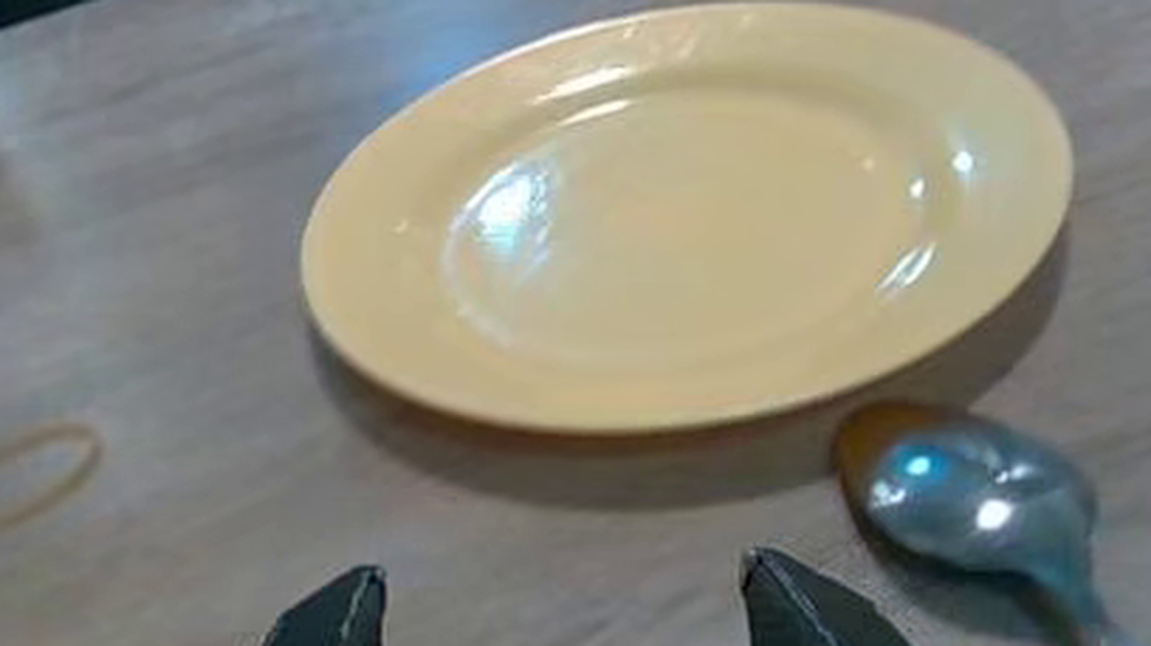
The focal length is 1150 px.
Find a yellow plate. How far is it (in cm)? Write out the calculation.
Position in the image: (712, 212)
Opposite edges: (302, 272), (1070, 162)
Span in pixels = √((1070 − 302)² + (272 − 162)²) = 776 px
Actual span ≈ 20.5 cm
Distance = focal length × actual span / span in pixels = 1150 × 20.5 / 776 = 30.4 cm
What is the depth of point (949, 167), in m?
0.309
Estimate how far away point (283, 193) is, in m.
0.408
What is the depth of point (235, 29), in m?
0.539
